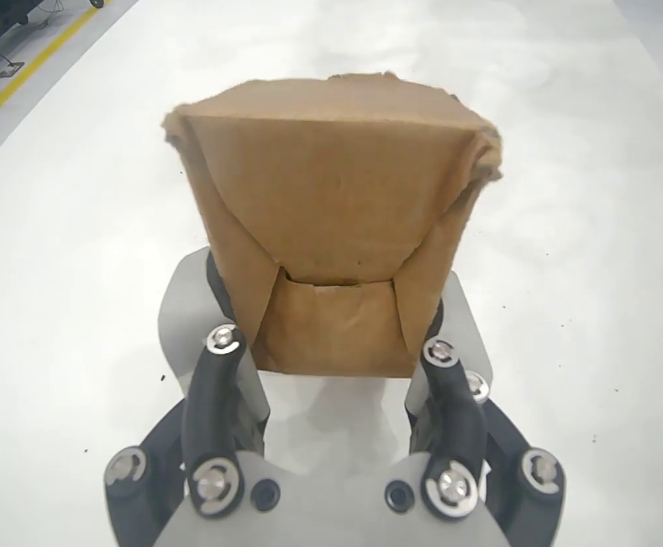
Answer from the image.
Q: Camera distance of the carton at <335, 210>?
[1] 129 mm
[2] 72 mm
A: 2
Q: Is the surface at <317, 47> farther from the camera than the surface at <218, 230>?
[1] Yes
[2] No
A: 1
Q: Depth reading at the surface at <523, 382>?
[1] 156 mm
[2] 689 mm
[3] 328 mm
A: 1
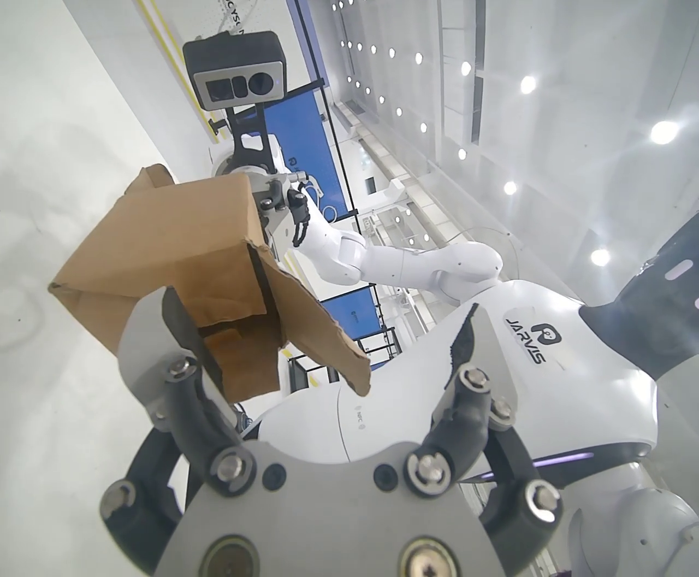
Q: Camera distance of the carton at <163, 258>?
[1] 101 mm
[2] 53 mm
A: 1
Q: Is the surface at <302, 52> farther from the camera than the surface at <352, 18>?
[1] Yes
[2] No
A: 2
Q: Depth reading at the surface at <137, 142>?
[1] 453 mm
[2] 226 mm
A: 1
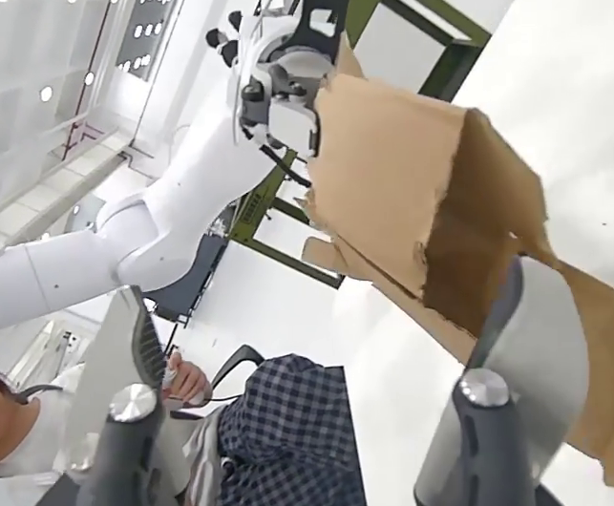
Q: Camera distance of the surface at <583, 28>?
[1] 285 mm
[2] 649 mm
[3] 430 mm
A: 3
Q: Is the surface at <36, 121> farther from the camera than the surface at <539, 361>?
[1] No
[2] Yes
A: 2
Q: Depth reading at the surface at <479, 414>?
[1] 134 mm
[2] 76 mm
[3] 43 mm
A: 2
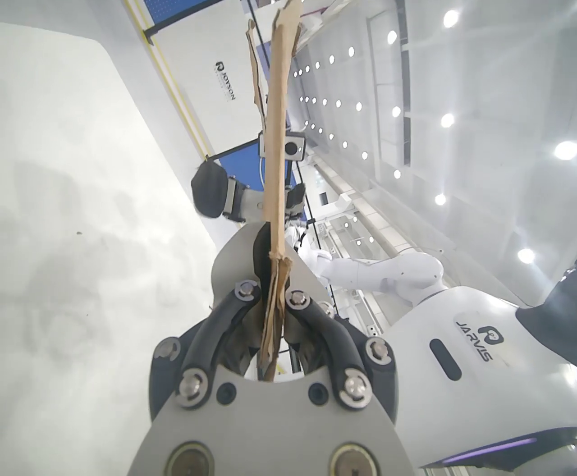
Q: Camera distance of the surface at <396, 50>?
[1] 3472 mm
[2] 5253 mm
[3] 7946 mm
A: 1
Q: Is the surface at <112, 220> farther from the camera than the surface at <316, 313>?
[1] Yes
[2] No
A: 1
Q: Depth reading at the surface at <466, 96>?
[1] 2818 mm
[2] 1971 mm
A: 1
